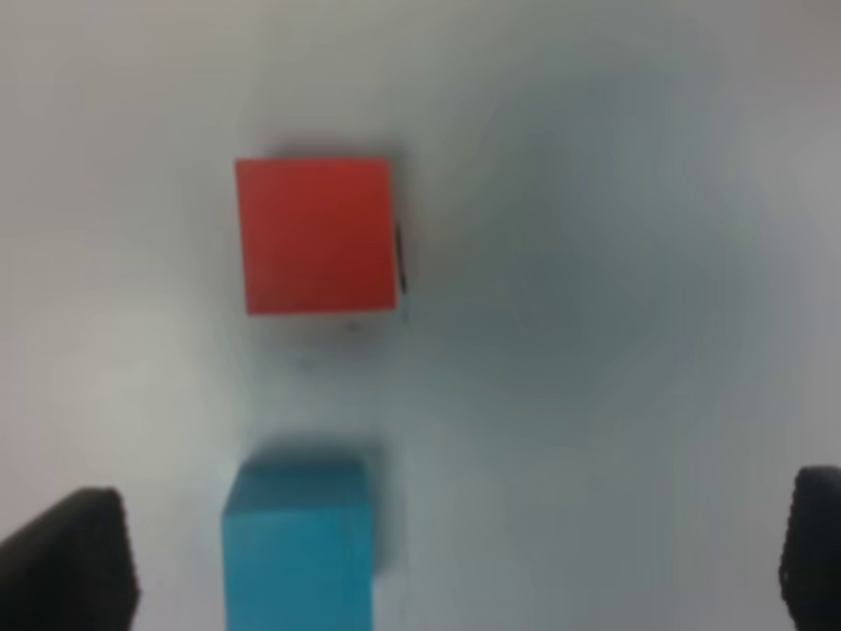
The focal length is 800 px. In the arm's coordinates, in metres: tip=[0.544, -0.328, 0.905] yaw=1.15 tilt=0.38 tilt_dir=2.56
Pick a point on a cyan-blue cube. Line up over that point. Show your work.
Cyan-blue cube: at (300, 546)
Where the gripper would land: (388, 397)
Gap right in the picture ≈ -0.025 m
Gap up in the picture ≈ -0.034 m
Picture right, in the arm's axes = (cos(yaw), sin(yaw)) = (cos(1.15), sin(1.15)) = (0.408, 0.913)
Picture up, in the arm's axes = (-sin(yaw), cos(yaw)) = (-0.913, 0.408)
Move = gap right × picture right + gap up × picture up = -0.025 × (0.408, 0.913) + (-0.034) × (-0.913, 0.408) = (0.021, -0.037) m
Goal = tip + move = (0.544, -0.328) + (0.021, -0.037) = (0.565, -0.365) m
Length of the move = √(0.021² + (-0.037)²) = 0.043 m
Lined up before the move (within 0.02 m)? 0.043 ≥ 0.02, so no
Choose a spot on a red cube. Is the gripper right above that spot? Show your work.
Red cube: at (316, 237)
Where the gripper would land: (388, 397)
Gap right in the picture ≈ -0.022 m
Gap up in the picture ≈ 0.048 m
Picture right, in the arm's axes = (cos(yaw), sin(yaw)) = (cos(1.15), sin(1.15)) = (0.408, 0.913)
Picture up, in the arm's axes = (-sin(yaw), cos(yaw)) = (-0.913, 0.408)
Move = gap right × picture right + gap up × picture up = -0.022 × (0.408, 0.913) + 0.048 × (-0.913, 0.408) = (-0.053, -0.001) m
Goal = tip + move = (0.544, -0.328) + (-0.053, -0.001) = (0.491, -0.329) m
Length of the move = √((-0.053)² + (-0.001)²) = 0.053 m
Lined up (within 0.02 m)? 0.053 ≥ 0.02, so no
